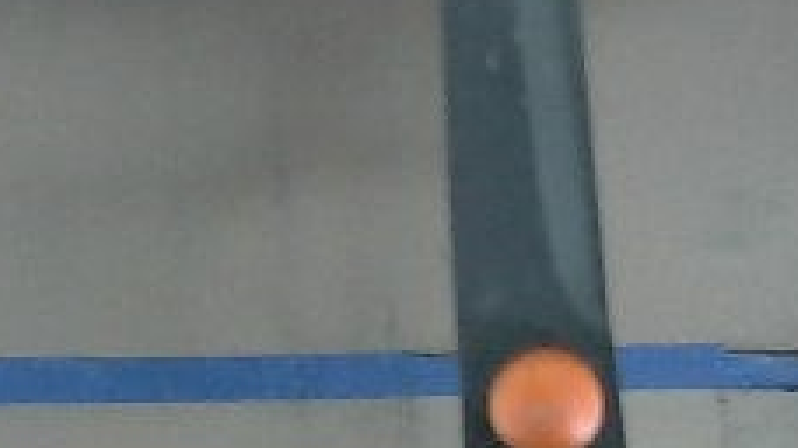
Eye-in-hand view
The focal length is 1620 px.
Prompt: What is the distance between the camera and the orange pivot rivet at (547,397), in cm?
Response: ~14.8 centimetres.

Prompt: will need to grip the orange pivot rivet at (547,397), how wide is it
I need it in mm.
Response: ~11 millimetres.

